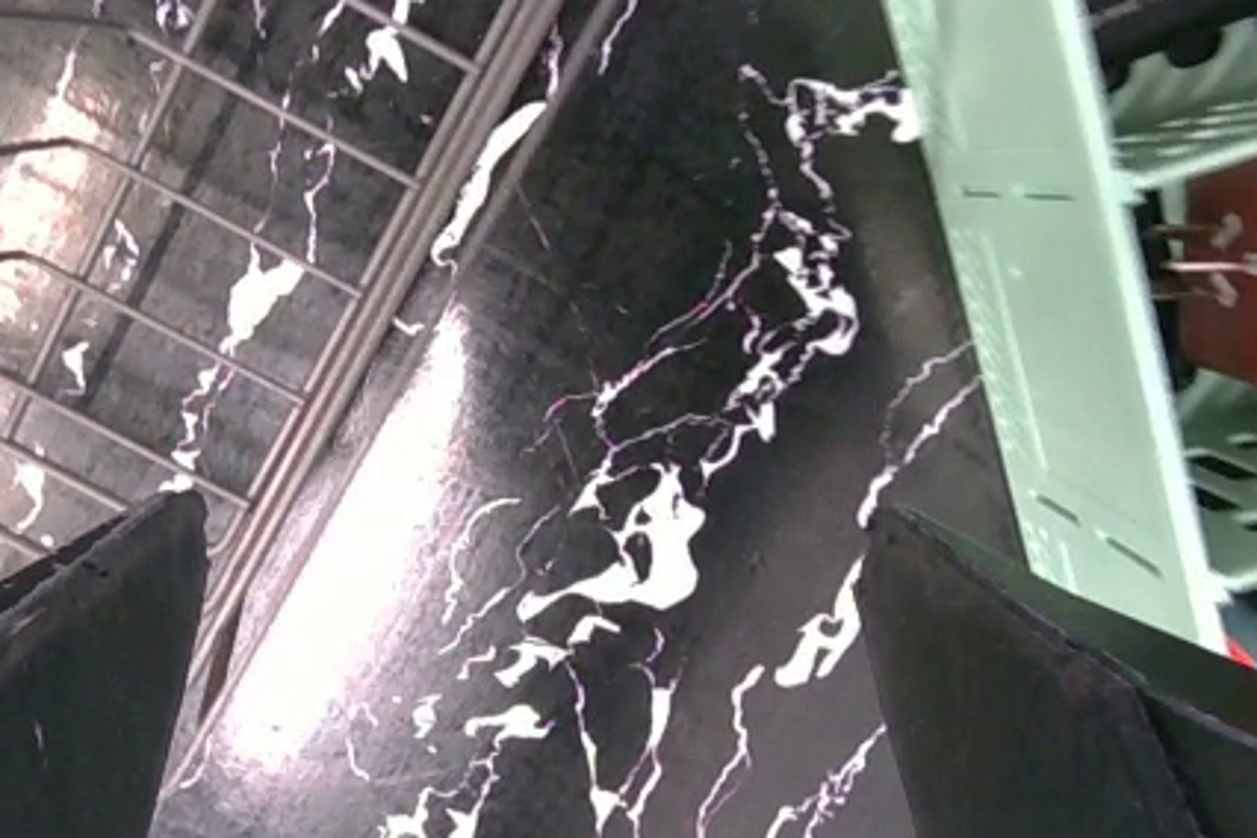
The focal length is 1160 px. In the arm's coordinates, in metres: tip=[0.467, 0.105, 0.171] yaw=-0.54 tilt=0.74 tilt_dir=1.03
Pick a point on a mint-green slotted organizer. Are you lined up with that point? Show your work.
Mint-green slotted organizer: at (1161, 506)
Going straight down, the gripper lands at: (524, 376)
Gap right in the image: about 0.124 m
Gap up in the image: about -0.014 m
Image right, in the arm's axes = (cos(yaw), sin(yaw)) = (cos(-0.54), sin(-0.54)) = (0.858, -0.514)
Image up, in the arm's axes = (-sin(yaw), cos(yaw)) = (0.514, 0.858)
Move = gap right * image right + gap up * image up = 0.124 * (0.858, -0.514) + (-0.014) * (0.514, 0.858) = (0.099, -0.076) m
Target = tip + move = (0.467, 0.105) + (0.099, -0.076) = (0.566, 0.029) m
Distance to move = sqrt(0.099^2 + (-0.076)^2) = 0.125 m
Lined up (within 0.02 m)? 0.125 >= 0.02, so no
